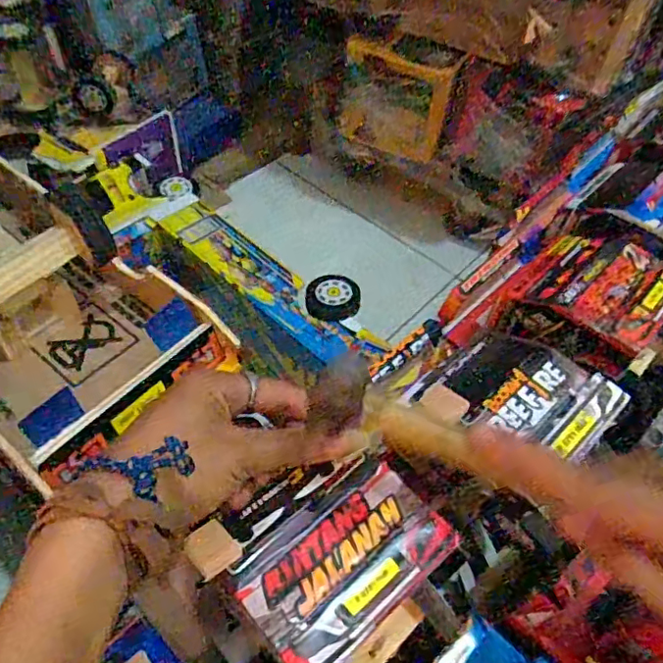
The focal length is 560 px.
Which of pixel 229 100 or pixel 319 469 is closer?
pixel 319 469

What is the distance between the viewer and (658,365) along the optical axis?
0.427 meters

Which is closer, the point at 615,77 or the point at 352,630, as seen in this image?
the point at 352,630

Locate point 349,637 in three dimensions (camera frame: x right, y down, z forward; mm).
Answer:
(8, 133, 246)

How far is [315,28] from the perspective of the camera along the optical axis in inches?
32.44

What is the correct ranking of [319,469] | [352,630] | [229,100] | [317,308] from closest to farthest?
[352,630] < [319,469] < [317,308] < [229,100]

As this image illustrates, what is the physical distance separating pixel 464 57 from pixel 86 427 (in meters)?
0.622

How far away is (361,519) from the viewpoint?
284 millimetres

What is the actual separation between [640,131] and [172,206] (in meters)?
0.513

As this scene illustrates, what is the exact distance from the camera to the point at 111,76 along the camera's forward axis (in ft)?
2.412

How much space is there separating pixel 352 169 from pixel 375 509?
727 millimetres

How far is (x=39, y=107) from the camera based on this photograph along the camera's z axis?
28.15 inches

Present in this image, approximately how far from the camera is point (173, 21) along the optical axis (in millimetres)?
813

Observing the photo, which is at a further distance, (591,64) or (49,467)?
(591,64)

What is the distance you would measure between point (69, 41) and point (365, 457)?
68.8 cm

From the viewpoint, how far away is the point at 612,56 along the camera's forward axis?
2.091 ft

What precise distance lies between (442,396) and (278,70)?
70.7cm

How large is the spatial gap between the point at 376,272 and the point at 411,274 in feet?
0.212

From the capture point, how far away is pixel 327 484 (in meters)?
0.299

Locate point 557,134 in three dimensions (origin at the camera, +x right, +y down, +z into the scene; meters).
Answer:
(0.280, -0.243, 0.698)

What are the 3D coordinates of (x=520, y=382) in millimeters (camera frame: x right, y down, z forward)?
(117, 32, 349)

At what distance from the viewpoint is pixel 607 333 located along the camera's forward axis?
371 mm

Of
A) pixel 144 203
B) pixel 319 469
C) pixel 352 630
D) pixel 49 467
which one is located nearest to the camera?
pixel 352 630
